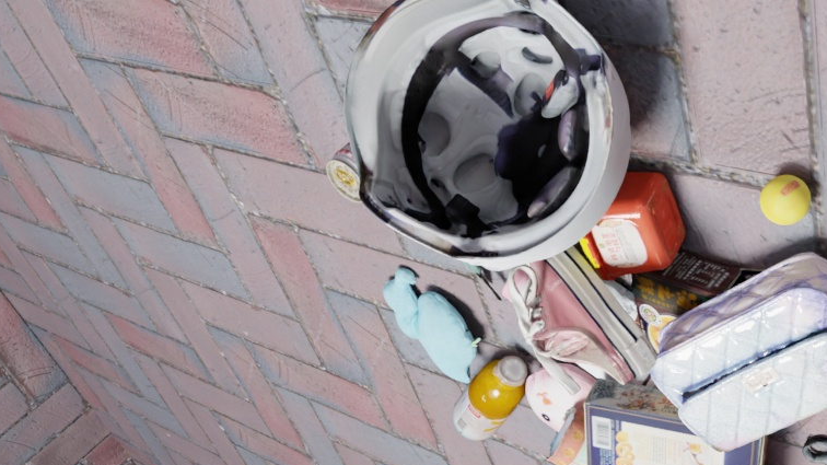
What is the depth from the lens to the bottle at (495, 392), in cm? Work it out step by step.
Opposite edges: (522, 358), (461, 434)
Real span across the view: about 12.6 cm
Span in the image = sqrt((522 - 461)^2 + (434 - 358)^2) = 97 px
Focal length: about 1000 px
Depth = focal length * real span / span in the image = 1000 * 12.6 / 97 = 129.9 cm
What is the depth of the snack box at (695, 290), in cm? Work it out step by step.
Opposite edges: (654, 344), (756, 268)
Real span across the view: about 12.2 cm
Span in the image = sqrt((756 - 654)^2 + (344 - 268)^2) = 127 px
Depth = focal length * real span / span in the image = 1000 * 12.2 / 127 = 96.1 cm
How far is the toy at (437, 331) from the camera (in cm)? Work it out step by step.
Opposite edges: (384, 285), (472, 375)
Real span across the view: about 16.1 cm
Span in the image = sqrt((472 - 384)^2 + (375 - 285)^2) = 126 px
Depth = focal length * real span / span in the image = 1000 * 16.1 / 126 = 127.8 cm
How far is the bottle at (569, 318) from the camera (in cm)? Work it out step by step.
Opposite edges: (503, 283), (652, 366)
Real span across the view: about 18.2 cm
Span in the image = sqrt((652 - 503)^2 + (366 - 283)^2) = 171 px
Depth = focal length * real span / span in the image = 1000 * 18.2 / 171 = 106.4 cm
